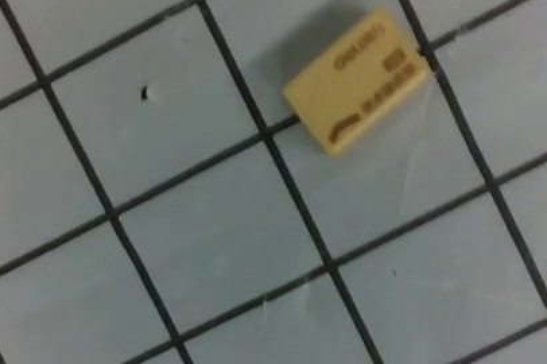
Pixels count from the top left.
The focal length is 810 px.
**Question:** What depth does the camera see the eraser at in metres? Answer in a sentence.
**Answer:** From the lens, the eraser is about 0.210 meters away.

**Question:** Estimate the eraser's real width, not how big it looks in the image. In metres, please. Answer in a sentence.
**Answer:** In reality, the eraser is 0.022 meters wide.

**Question:** Could you tell me how long the eraser is in the real world in metres? Answer in a sentence.
**Answer:** The true length of the eraser, not its pixel size, is 0.034 meters.

